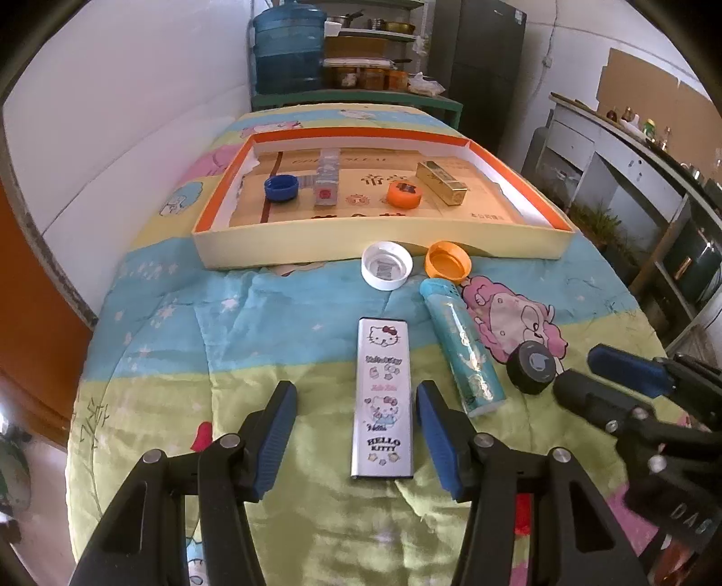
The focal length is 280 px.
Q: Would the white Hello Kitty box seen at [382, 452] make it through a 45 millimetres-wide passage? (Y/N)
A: Y
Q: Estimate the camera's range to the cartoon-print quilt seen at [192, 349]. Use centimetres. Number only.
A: 13.2
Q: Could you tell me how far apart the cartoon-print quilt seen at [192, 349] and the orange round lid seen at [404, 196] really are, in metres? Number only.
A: 0.195
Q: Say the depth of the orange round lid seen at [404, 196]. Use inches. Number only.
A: 8.5
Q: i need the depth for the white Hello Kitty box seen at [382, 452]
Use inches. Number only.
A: 4.1
